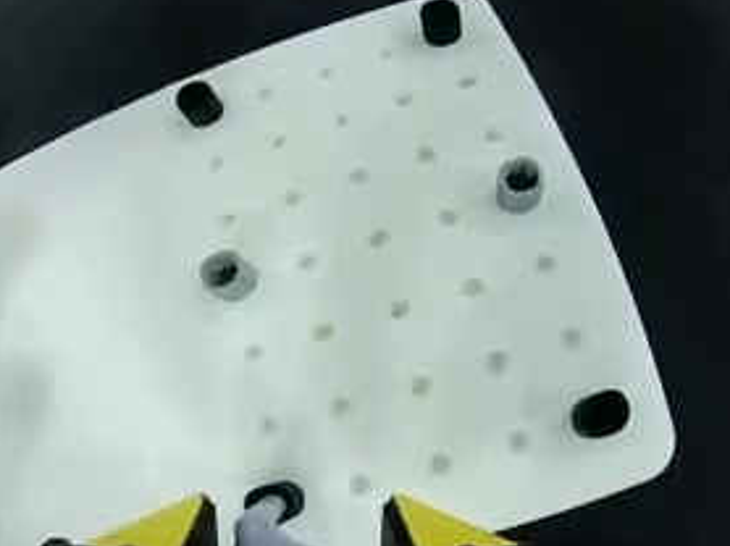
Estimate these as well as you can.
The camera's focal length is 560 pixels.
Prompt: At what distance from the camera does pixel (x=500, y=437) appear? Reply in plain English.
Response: Maybe 12.6cm.

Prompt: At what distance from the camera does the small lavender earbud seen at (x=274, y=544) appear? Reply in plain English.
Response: Maybe 9.7cm.

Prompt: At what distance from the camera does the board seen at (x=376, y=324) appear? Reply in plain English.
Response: Maybe 13.9cm.

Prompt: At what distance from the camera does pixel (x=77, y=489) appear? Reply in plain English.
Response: Maybe 13.8cm.

